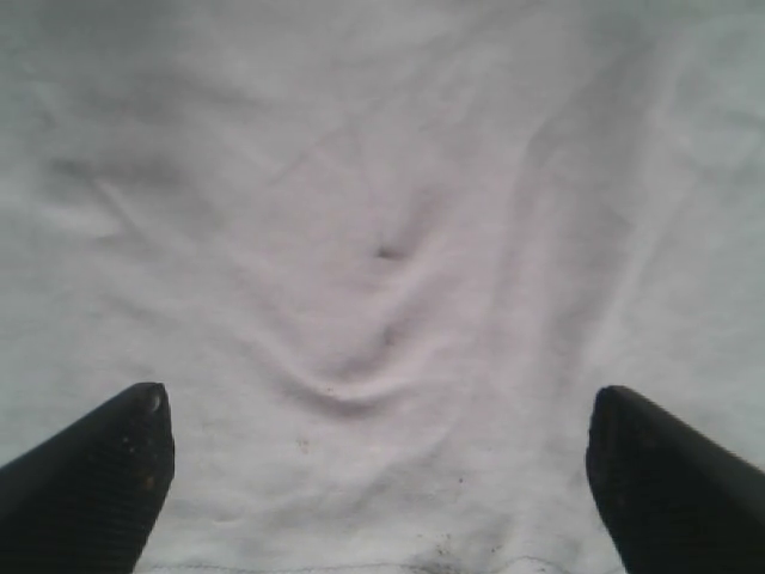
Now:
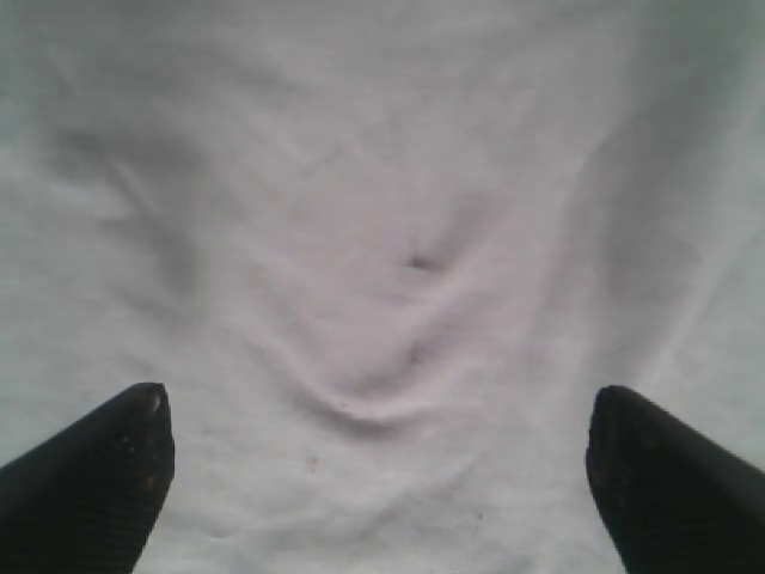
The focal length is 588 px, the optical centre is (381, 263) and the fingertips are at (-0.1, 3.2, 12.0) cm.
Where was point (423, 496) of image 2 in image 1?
[407, 466]
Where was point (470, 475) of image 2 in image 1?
[448, 443]
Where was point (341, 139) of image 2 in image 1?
[305, 146]
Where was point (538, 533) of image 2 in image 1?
[515, 492]
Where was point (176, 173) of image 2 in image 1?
[158, 190]
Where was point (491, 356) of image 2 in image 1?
[458, 334]
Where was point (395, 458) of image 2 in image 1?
[378, 434]
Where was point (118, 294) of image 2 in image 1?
[113, 304]
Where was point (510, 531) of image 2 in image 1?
[489, 491]
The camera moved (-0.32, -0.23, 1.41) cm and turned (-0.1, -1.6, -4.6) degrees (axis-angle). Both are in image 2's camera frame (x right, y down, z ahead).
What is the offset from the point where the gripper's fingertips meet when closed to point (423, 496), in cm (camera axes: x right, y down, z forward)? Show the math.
In image 1: (407, 466)
Lens distortion: small
Corrected for the turn = (407, 466) rotated by (0.1, 1.6, 4.6) degrees = (407, 467)
Parallax in y = 467 − 496 = -29 px
Pixels from centre = 467 − 263 = 204 px
Depth = (focal length × move down − pixels from centre × move ahead) ÷ parallax = (588 × (-0.23) − 204 × 1.41) ÷ (-29) = (-135.24 − 287.64) ÷ (-29) = -422.88 ÷ (-29) = 14.6 cm
Right of the camera = (x − centre x) × depth ÷ focal length = (423 − 381) × 14.6 ÷ 588 = 1.0 cm
Down from the camera = (y − centre y) × depth ÷ focal length = (496 − 263) × 14.6 ÷ 588 = 5.8 cm
Offset = (right, down, depth) − fingertips = (1.0, 5.8, 14.6) − (-0.1, 3.2, 12.0) = (1.1, 2.6, 2.6) cm
Would the fingertips close on that exact spot? no
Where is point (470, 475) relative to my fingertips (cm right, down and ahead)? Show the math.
In image 1: (448, 443)
Lens distortion: small
Corrected for the turn = (448, 443) rotated by (0.1, 1.6, 4.6) degrees = (450, 448)
Parallax in y = 448 − 475 = -27 px
Pixels from centre = 448 − 263 = 185 px
Depth = (focal length × move down − pixels from centre × move ahead) ÷ parallax = (588 × (-0.23) − 185 × 1.41) ÷ (-27) = (-135.24 − 260.85) ÷ (-27) = -396.09 ÷ (-27) = 14.7 cm
Right of the camera = (x − centre x) × depth ÷ focal length = (470 − 381) × 14.7 ÷ 588 = 2.2 cm
Down from the camera = (y − centre y) × depth ÷ focal length = (475 − 263) × 14.7 ÷ 588 = 5.3 cm
Offset = (right, down, depth) − fingertips = (2.2, 5.3, 14.7) − (-0.1, 3.2, 12.0) = (2.3, 2.1, 2.7) cm
Would the fingertips close on that exact spot? no
